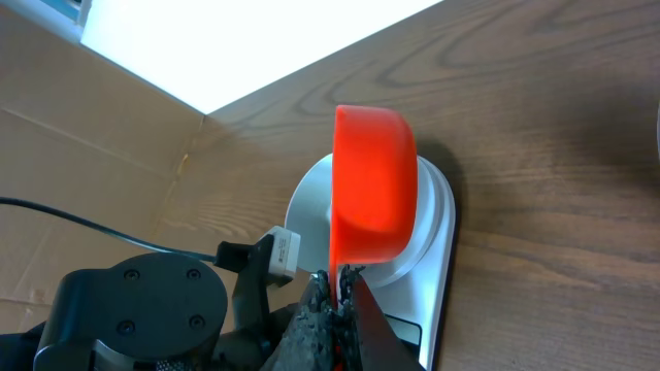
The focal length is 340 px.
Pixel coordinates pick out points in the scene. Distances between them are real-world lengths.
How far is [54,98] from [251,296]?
0.856 metres

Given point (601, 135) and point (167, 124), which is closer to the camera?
point (601, 135)

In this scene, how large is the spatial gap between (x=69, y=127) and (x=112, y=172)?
0.141 m

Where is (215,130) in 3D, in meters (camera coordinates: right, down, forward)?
(-0.302, -0.145, 0.902)

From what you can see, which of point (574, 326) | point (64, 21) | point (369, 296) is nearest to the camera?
point (369, 296)

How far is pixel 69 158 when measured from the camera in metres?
0.801

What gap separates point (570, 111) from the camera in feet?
0.885

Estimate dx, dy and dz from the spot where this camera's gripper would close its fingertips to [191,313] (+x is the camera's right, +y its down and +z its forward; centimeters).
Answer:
(-6.0, 2.3, 5.2)

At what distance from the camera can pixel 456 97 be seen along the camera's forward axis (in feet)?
1.180

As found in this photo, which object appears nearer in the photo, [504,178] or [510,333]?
[510,333]

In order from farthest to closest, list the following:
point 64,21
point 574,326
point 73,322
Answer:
point 64,21 > point 574,326 > point 73,322

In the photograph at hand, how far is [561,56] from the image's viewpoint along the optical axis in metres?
0.294

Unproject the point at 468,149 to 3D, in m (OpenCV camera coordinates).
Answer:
(0.137, -0.033, 0.323)

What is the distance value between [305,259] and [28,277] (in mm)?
794

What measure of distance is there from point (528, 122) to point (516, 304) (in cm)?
15.6

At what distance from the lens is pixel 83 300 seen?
13.5cm

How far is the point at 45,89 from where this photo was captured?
30.71 inches

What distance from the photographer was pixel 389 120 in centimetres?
10.2

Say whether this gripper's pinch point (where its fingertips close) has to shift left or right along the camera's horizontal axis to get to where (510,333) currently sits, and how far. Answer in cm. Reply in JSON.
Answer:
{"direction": "right", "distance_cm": 13.1}

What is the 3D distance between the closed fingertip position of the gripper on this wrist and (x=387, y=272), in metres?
0.205

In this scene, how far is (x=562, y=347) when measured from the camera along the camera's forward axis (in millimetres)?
214

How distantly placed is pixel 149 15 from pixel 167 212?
0.482 meters

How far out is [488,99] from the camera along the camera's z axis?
330 millimetres

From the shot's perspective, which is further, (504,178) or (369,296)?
(504,178)

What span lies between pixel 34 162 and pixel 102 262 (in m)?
0.280

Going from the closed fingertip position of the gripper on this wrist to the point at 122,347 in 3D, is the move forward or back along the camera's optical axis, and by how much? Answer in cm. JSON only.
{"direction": "forward", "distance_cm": 3.2}

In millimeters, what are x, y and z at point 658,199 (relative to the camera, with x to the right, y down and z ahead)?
(210, 10, 210)
